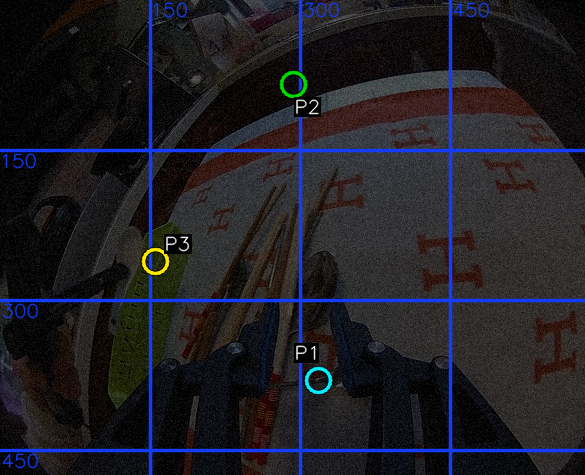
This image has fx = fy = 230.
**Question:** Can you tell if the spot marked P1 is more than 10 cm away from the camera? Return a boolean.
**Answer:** True

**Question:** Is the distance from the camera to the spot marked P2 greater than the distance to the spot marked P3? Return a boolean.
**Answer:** True

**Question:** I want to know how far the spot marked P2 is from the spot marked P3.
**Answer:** ~78 cm.

